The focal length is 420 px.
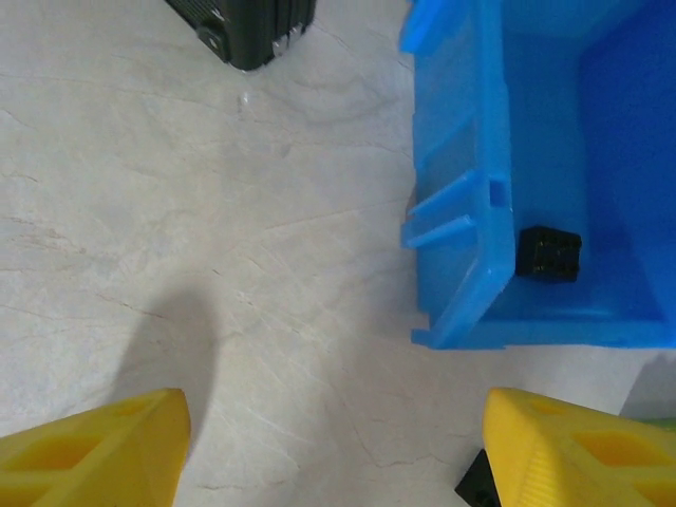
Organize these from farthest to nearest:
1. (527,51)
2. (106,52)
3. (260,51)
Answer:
(527,51) → (106,52) → (260,51)

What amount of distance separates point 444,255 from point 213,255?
0.13 metres

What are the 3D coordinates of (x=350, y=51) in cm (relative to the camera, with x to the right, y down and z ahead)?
(1.2, -13.9, 28.1)

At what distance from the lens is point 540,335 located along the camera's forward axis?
0.725ft

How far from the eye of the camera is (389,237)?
0.27 m

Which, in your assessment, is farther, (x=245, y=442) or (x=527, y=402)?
(x=245, y=442)

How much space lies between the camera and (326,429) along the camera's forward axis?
249 mm

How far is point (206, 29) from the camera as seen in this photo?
0.735 feet

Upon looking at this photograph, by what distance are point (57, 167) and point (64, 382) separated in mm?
124

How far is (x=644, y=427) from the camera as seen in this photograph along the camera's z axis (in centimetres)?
7.0

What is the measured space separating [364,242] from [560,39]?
0.22 meters

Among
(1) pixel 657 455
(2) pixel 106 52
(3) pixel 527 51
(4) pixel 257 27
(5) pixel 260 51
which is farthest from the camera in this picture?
(3) pixel 527 51

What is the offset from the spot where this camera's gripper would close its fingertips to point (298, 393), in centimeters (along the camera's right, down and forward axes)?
(-2.1, 4.8, 15.6)

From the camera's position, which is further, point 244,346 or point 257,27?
point 244,346

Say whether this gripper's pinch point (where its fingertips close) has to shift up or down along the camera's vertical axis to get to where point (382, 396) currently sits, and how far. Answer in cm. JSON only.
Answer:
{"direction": "down", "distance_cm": 5.3}

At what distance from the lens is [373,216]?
27.0 cm

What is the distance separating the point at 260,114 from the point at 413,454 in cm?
23.5

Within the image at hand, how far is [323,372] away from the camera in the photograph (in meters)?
0.25

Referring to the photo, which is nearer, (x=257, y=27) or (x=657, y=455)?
(x=657, y=455)

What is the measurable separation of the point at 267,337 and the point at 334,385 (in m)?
0.05

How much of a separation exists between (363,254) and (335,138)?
78 millimetres

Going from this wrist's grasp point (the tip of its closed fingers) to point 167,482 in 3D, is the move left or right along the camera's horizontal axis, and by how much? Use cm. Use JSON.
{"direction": "left", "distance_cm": 3.4}

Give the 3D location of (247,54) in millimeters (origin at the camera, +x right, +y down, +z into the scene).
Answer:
(-47, -111, 229)

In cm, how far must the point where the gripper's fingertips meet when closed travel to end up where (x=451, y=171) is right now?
15.4

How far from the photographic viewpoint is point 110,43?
0.836ft

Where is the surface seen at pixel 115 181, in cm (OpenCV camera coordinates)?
(-12.9, -4.4, 24.6)

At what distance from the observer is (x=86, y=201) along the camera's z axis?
0.24 m
